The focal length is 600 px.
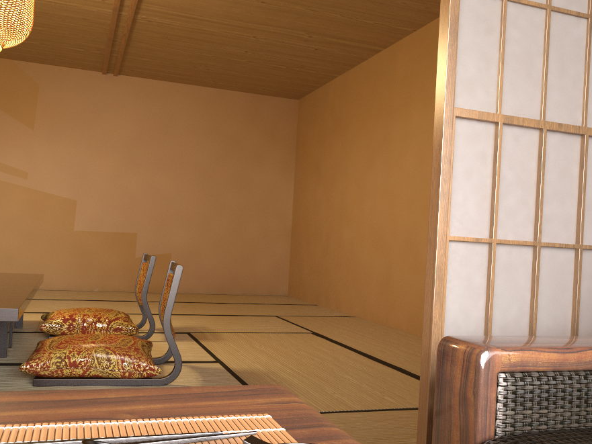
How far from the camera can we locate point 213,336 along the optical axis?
13.4 ft

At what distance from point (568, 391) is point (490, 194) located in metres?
1.71

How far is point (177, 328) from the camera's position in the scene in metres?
4.35

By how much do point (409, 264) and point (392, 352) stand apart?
3.81ft

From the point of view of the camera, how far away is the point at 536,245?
4.86 feet

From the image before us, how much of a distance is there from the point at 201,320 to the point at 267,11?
2.54 m

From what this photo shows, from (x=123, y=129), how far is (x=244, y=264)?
2154mm

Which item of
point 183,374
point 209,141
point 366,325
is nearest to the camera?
point 183,374

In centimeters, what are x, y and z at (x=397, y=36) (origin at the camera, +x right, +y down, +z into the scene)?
(87, -159, 520)

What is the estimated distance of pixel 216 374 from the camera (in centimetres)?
293

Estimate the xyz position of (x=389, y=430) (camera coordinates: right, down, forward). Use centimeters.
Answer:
(35, 77, 220)

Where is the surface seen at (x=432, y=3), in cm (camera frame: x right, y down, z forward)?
(100, -161, 446)

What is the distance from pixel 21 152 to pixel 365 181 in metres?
3.77

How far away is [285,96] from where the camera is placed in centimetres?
748

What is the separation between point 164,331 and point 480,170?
63.8 inches

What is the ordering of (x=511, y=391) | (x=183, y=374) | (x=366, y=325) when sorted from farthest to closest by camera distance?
(x=366, y=325)
(x=183, y=374)
(x=511, y=391)

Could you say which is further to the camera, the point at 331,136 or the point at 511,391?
the point at 331,136

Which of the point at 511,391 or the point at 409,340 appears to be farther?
the point at 409,340

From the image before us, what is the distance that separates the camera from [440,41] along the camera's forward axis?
1.42 metres

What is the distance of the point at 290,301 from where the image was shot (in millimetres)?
6809

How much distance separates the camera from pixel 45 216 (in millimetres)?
6554

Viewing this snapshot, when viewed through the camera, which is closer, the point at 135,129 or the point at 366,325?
the point at 366,325

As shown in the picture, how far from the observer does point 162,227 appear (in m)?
7.01
